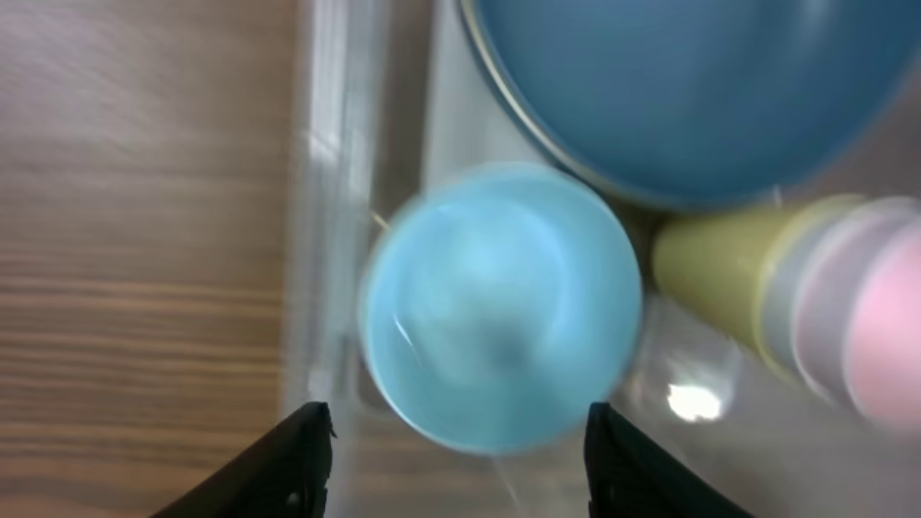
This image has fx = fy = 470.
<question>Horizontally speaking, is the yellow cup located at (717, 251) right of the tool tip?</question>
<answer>yep</answer>
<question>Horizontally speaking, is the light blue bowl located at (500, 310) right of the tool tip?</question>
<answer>yep</answer>
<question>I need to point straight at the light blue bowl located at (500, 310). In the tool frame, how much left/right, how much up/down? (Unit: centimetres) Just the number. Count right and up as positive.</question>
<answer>[2.1, -5.8]</answer>
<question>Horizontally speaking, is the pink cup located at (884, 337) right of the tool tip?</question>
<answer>yep</answer>
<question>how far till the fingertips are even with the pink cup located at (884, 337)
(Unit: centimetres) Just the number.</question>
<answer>5.2</answer>
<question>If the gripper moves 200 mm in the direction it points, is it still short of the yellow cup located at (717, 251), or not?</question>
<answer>nope</answer>
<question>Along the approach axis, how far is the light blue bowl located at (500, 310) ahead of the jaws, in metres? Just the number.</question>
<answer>0.136</answer>
